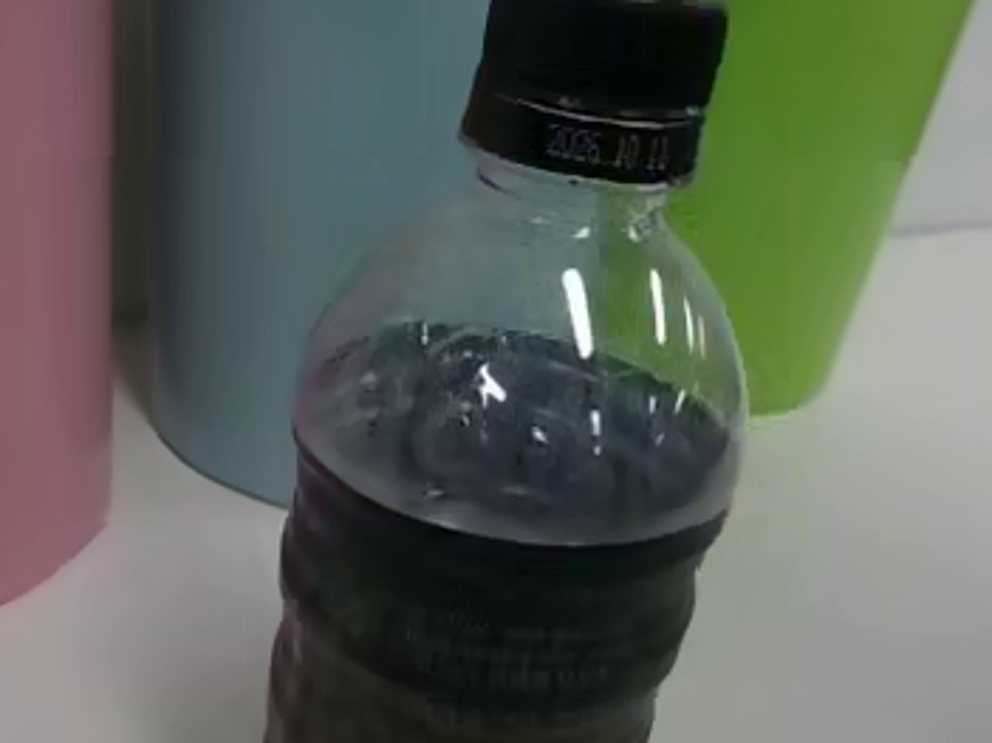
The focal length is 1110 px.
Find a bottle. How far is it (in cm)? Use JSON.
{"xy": [510, 476], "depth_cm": 14.3}
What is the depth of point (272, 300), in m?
0.317
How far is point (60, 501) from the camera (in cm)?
30.7
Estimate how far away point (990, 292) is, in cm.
60.5
